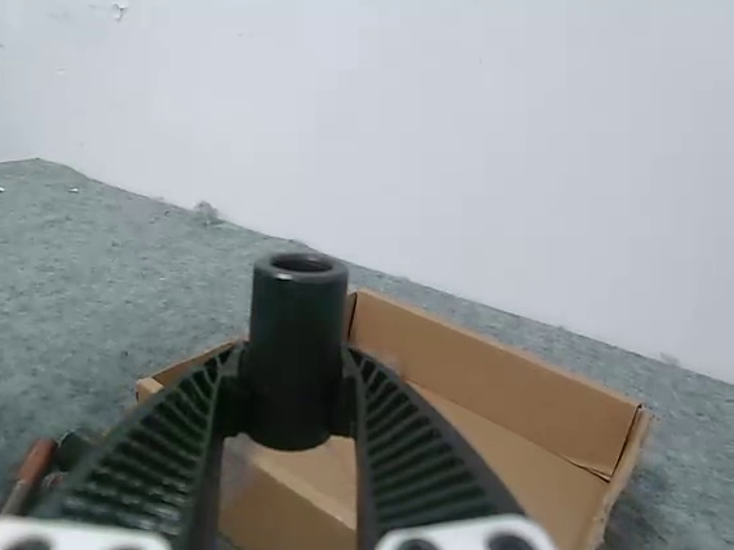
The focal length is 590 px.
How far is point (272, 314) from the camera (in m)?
0.105
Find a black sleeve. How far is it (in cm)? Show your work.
Location: (299, 314)
Opposite edges: (280, 450), (306, 252)
Size in the image = √((306 - 280)² + (450 - 252)²) = 200 px
True size ≈ 3.7 cm
Depth = focal length × true size / size in the image = 590 × 3.7 / 200 = 10.9 cm
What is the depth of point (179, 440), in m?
0.090
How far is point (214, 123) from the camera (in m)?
0.583
